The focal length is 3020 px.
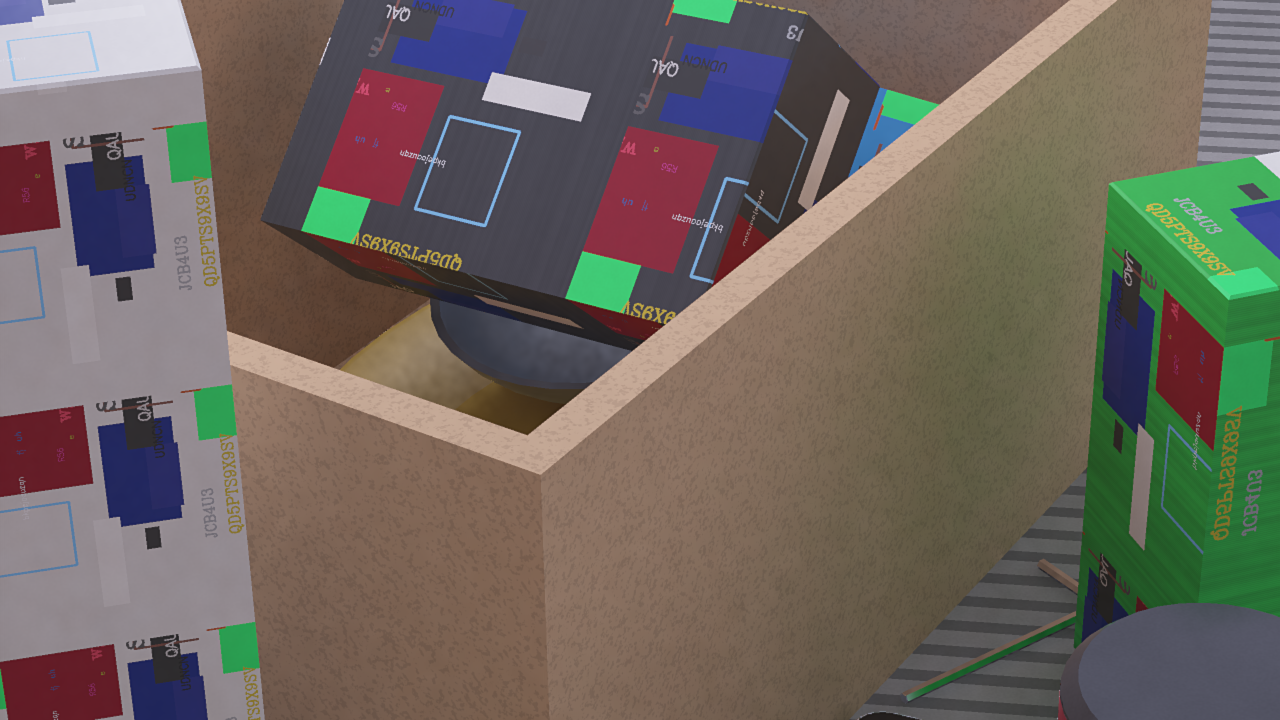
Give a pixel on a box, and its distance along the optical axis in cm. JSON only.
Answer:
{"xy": [566, 151], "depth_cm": 87.5}

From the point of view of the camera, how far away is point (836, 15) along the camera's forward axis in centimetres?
104.7

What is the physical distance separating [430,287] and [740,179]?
127 millimetres

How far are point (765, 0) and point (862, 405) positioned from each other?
0.882ft

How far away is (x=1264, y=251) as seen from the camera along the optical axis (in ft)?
2.612

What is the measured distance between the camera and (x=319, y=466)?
2.403 feet

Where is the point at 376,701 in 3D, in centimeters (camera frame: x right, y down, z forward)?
(-6.6, 8.6, 76.1)

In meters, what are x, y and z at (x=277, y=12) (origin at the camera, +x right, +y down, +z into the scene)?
(-0.116, -0.112, 0.970)

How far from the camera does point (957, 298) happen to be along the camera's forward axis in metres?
0.867

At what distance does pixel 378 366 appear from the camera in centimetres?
98.8

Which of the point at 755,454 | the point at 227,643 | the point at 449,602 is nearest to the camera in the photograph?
the point at 227,643

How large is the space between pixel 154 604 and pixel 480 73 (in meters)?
0.277

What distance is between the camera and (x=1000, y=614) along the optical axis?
3.049 feet

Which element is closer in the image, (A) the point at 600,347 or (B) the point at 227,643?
(B) the point at 227,643

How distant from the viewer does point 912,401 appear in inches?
33.88

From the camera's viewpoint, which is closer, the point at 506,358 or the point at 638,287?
the point at 638,287

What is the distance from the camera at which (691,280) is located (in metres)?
0.844

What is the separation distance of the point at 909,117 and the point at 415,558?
0.293 meters
